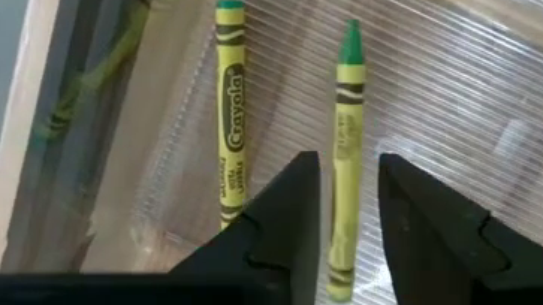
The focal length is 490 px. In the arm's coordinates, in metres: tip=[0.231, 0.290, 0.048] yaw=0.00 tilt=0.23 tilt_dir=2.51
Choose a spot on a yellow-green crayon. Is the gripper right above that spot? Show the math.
Yellow-green crayon: at (350, 71)
Spot straight below the gripper: (362, 132)
Offset right in the picture ≈ -0.005 m
Offset up in the picture ≈ 0.016 m
Picture right, in the arm's axes = (cos(yaw), sin(yaw)) = (cos(0.00), sin(0.00)) = (1.000, 0.000)
Picture up, in the arm's axes = (-sin(yaw), cos(yaw)) = (0.000, 1.000)
Move = offset right × picture right + offset up × picture up = -0.005 × (1.000, 0.000) + 0.016 × (0.000, 1.000) = (-0.005, 0.016) m
Goal = tip + move = (0.231, 0.290) + (-0.005, 0.016) = (0.226, 0.306) m
Distance to move = √((-0.005)² + 0.016²) = 0.017 m
Lined up (within 0.02 m)? 0.017 < 0.02, so yes
